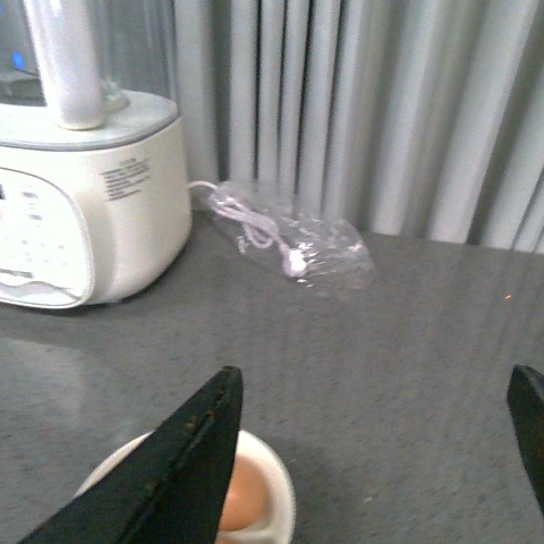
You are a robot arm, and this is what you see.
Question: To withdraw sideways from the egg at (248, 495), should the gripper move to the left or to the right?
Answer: Right.

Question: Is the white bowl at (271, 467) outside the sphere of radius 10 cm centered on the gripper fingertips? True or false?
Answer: True.

